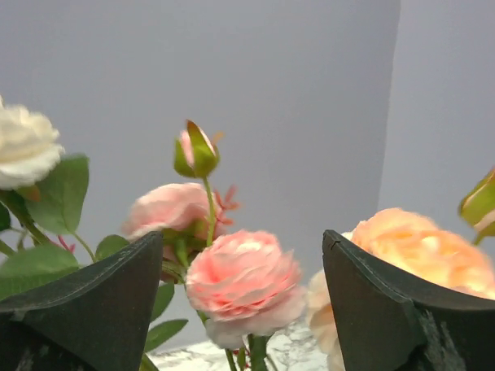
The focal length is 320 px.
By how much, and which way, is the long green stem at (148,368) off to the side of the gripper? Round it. Looks like 6 cm to the left.
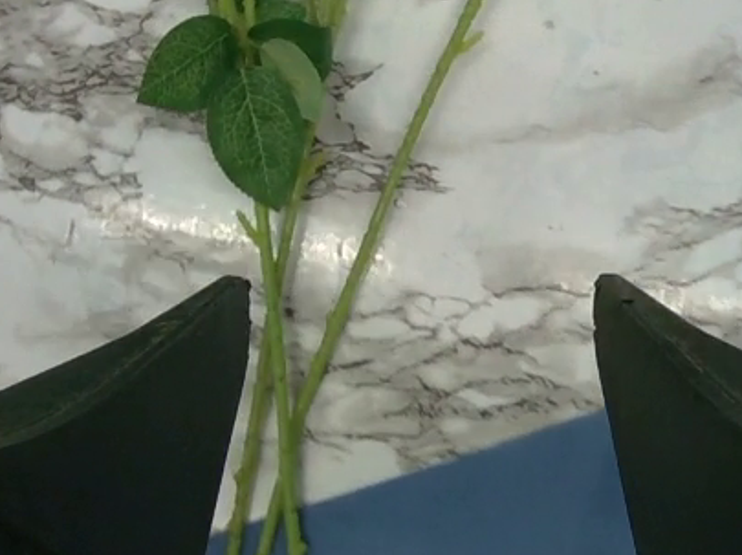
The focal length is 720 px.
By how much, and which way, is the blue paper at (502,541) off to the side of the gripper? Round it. Looks like 3 cm to the right.
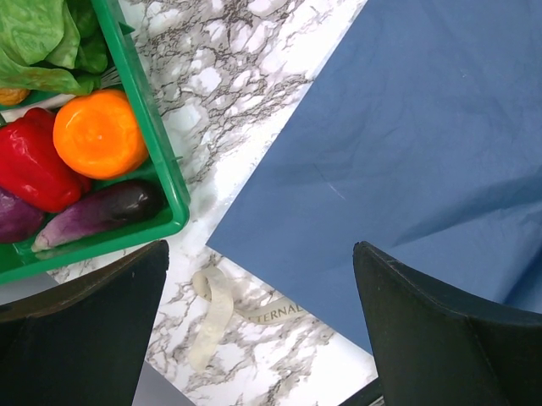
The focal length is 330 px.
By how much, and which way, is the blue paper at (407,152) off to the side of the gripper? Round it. Looks like 14 cm to the right.
